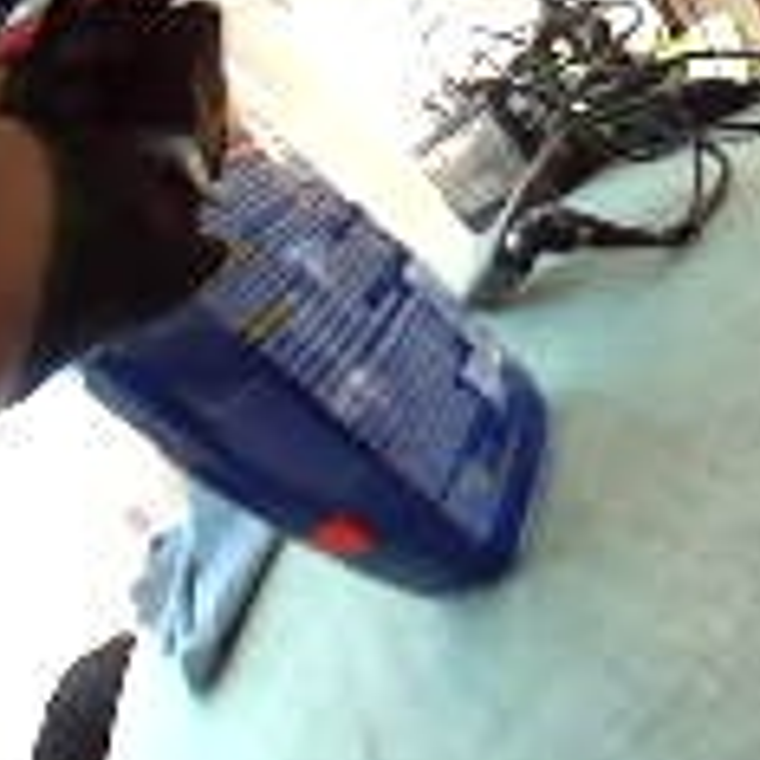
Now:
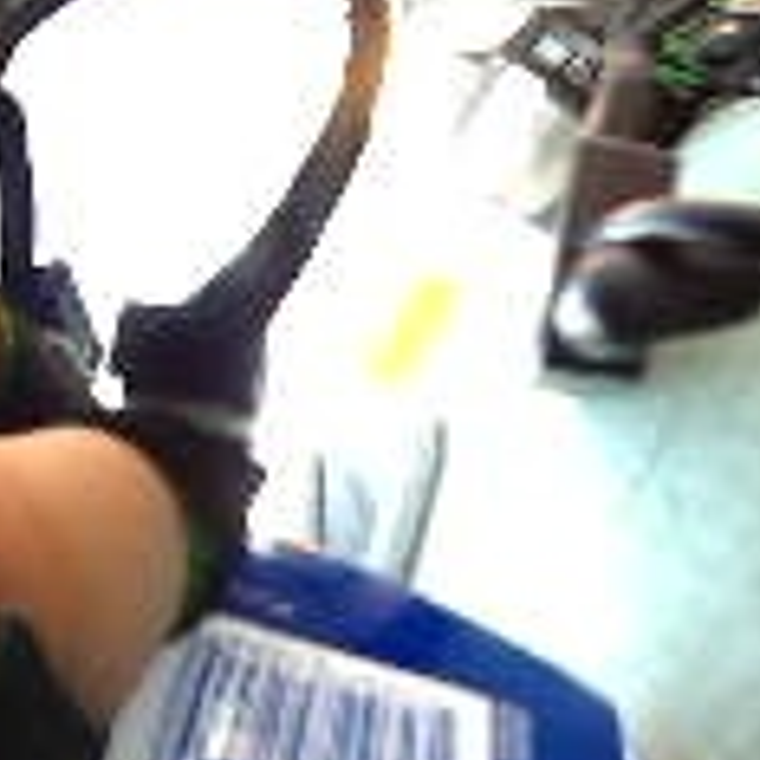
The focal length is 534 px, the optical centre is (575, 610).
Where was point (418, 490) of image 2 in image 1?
hidden
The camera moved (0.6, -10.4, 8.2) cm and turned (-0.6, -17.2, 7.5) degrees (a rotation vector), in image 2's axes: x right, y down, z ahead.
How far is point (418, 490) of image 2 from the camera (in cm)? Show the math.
Match in image 1: hidden, so can't triangulate
Estimated depth ≈ 25.4 cm
